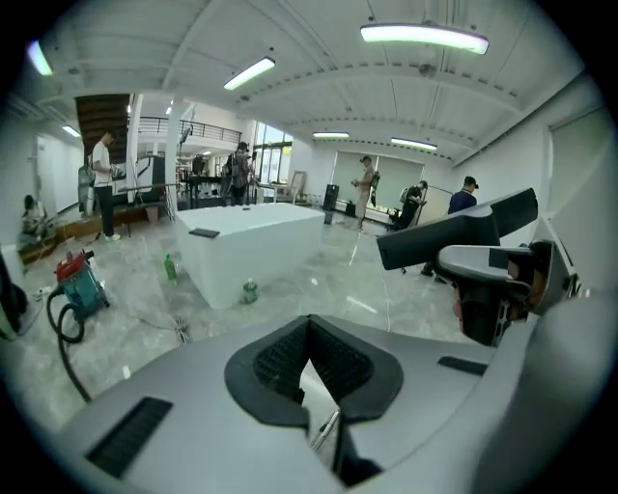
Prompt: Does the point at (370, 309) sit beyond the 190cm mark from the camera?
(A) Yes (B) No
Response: B

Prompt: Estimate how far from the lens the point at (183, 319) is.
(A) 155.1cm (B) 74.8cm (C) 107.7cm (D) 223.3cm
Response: B

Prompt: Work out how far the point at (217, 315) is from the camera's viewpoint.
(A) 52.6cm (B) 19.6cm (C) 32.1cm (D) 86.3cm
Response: D

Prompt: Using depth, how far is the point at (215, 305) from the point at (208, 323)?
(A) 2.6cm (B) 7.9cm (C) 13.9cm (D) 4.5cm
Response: C

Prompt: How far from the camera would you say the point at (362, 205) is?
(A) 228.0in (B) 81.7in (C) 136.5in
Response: C

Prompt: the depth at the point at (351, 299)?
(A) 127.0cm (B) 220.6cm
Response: A

